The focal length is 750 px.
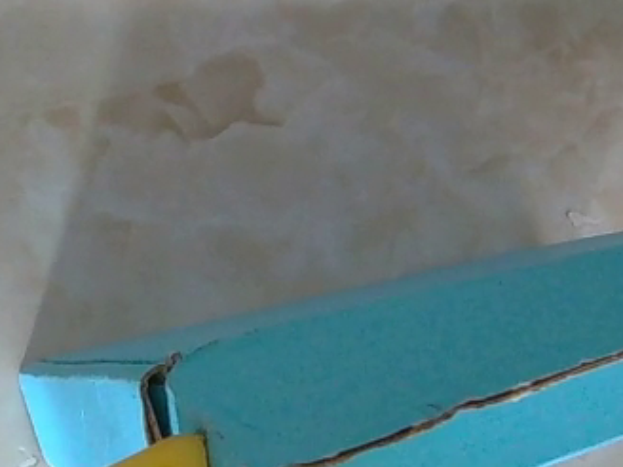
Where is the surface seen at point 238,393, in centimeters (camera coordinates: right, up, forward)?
(-1.0, -2.2, 10.2)

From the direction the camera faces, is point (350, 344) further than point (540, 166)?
No

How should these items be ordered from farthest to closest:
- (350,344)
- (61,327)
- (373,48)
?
(373,48) > (61,327) > (350,344)

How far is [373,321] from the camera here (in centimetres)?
12.4

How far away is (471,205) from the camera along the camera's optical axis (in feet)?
0.960

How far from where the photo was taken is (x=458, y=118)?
294 mm

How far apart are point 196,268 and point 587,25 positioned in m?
0.206

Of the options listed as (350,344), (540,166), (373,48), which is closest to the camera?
(350,344)

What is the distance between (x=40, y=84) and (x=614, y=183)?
237 mm

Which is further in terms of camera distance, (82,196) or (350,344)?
(82,196)

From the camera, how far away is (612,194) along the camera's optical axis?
329 millimetres

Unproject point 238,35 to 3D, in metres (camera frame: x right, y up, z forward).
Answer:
(-0.025, 0.067, 0.252)

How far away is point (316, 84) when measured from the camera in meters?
0.265

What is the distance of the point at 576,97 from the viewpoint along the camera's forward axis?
0.325 m

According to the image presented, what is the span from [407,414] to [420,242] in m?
0.180

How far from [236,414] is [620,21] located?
307 millimetres

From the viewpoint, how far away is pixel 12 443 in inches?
8.05

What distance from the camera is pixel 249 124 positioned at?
25.1 cm

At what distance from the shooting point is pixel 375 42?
0.279 m

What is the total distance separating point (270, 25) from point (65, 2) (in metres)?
0.071

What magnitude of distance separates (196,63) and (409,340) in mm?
152

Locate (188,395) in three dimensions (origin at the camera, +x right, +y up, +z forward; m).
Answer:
(-0.017, -0.022, 0.100)

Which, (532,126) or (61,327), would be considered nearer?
(61,327)
